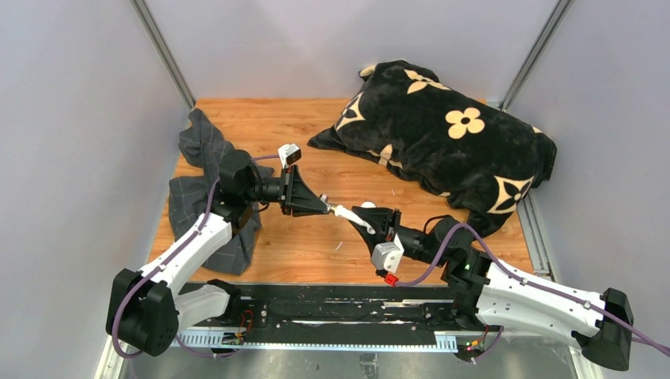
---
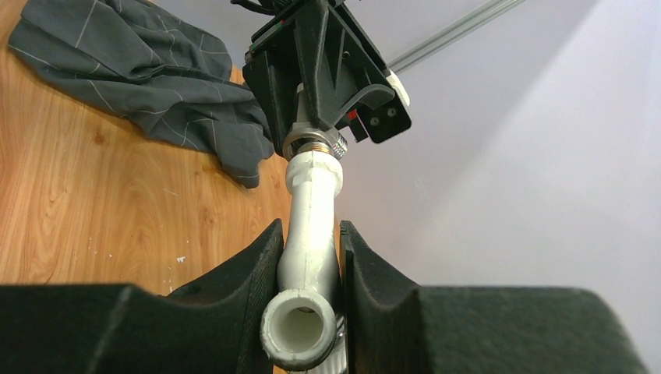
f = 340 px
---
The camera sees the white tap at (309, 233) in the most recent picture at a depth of 123mm.
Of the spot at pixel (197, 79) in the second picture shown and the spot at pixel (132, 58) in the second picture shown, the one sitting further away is the spot at pixel (197, 79) in the second picture shown.
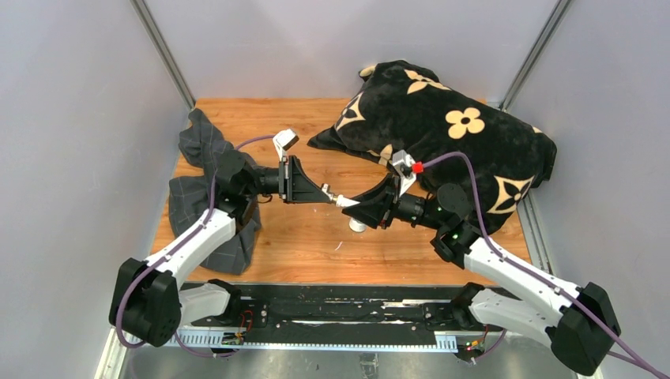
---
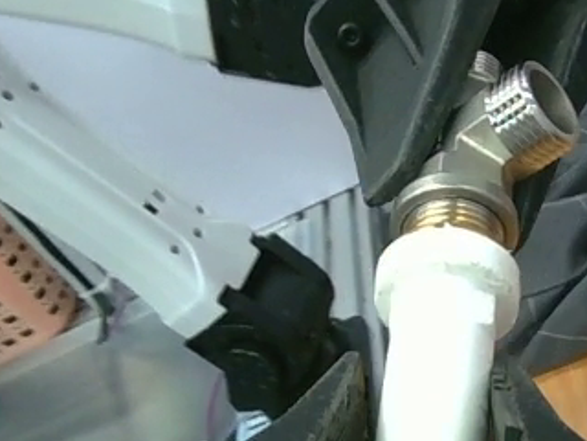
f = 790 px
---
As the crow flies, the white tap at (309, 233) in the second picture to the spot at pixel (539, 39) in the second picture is 872mm.
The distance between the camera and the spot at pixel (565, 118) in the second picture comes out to 680mm.
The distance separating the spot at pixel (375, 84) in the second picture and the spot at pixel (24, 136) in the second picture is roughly 345mm.
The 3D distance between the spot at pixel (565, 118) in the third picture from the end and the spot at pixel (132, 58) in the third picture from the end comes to 780mm.
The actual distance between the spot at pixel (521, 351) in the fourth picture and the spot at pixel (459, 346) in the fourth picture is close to 396mm.
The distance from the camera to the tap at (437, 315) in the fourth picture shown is 132mm.
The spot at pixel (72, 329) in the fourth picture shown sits 898mm from the camera.
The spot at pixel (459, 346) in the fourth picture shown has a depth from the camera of 127mm.
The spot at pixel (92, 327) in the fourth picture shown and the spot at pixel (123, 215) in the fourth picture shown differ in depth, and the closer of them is the spot at pixel (123, 215) in the fourth picture shown.
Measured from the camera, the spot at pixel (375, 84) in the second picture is 238mm away.
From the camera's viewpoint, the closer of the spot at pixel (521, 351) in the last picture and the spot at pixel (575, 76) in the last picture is the spot at pixel (575, 76) in the last picture.
